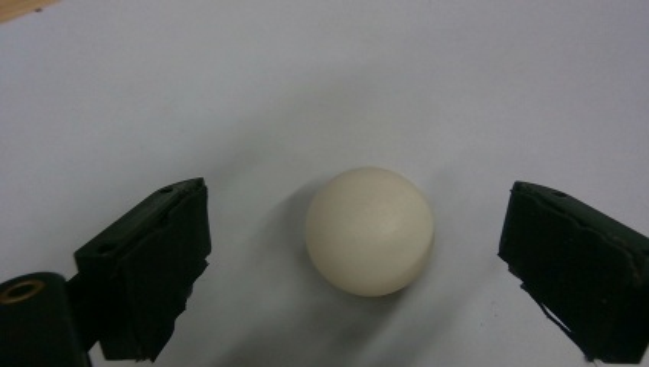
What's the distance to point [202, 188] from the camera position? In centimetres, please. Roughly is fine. Approximately 9 cm.
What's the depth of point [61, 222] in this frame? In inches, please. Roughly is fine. 5 in or so.
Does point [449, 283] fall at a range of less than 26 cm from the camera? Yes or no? Yes.
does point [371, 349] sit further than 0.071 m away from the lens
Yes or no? Yes.
